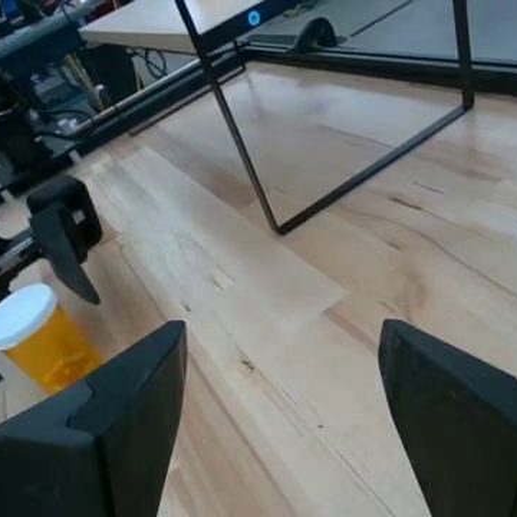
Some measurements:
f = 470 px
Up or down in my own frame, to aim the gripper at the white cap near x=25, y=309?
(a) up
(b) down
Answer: b
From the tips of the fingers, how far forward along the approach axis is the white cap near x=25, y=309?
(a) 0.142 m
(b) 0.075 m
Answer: a
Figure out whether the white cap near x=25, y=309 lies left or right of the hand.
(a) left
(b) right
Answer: a
